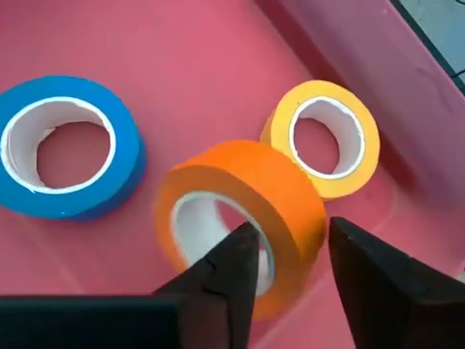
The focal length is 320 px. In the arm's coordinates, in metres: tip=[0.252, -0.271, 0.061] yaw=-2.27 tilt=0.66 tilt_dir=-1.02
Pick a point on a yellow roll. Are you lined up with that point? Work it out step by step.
Yellow roll: at (325, 136)
Going straight down, the gripper lands at: (293, 231)
Offset right in the image: about 0.039 m
Offset up in the image: about 0.062 m
Image right, in the arm's axes = (cos(yaw), sin(yaw)) = (cos(-2.27), sin(-2.27)) = (-0.644, -0.765)
Image up, in the arm's axes = (-sin(yaw), cos(yaw)) = (0.765, -0.644)
Move = offset right * image right + offset up * image up = 0.039 * (-0.644, -0.765) + 0.062 * (0.765, -0.644) = (0.022, -0.070) m
New position = tip + move = (0.252, -0.271) + (0.022, -0.070) = (0.274, -0.341) m
Distance to move = sqrt(0.022^2 + (-0.070)^2) = 0.073 m
Lined up (within 0.02 m)? 0.073 >= 0.02, so no
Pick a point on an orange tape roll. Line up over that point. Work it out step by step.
Orange tape roll: at (242, 200)
Going straight down, the gripper lands at: (293, 231)
Offset right in the image: about -0.021 m
Offset up in the image: about 0.007 m
Image right, in the arm's axes = (cos(yaw), sin(yaw)) = (cos(-2.27), sin(-2.27)) = (-0.644, -0.765)
Image up, in the arm's axes = (-sin(yaw), cos(yaw)) = (0.765, -0.644)
Move = offset right * image right + offset up * image up = -0.021 * (-0.644, -0.765) + 0.007 * (0.765, -0.644) = (0.019, 0.012) m
New position = tip + move = (0.252, -0.271) + (0.019, 0.012) = (0.271, -0.259) m
Distance to move = sqrt(0.019^2 + 0.012^2) = 0.022 m
Lined up already (within 0.02 m)? 0.022 >= 0.02, so no
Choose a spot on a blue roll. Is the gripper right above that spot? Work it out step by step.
Blue roll: at (56, 144)
Going straight down, the gripper lands at: (293, 231)
Offset right in the image: about -0.099 m
Offset up in the image: about 0.043 m
Image right, in the arm's axes = (cos(yaw), sin(yaw)) = (cos(-2.27), sin(-2.27)) = (-0.644, -0.765)
Image up, in the arm's axes = (-sin(yaw), cos(yaw)) = (0.765, -0.644)
Move = offset right * image right + offset up * image up = -0.099 * (-0.644, -0.765) + 0.043 * (0.765, -0.644) = (0.097, 0.048) m
New position = tip + move = (0.252, -0.271) + (0.097, 0.048) = (0.349, -0.223) m
Distance to move = sqrt(0.097^2 + 0.048^2) = 0.108 m
Lined up (within 0.02 m)? 0.108 >= 0.02, so no
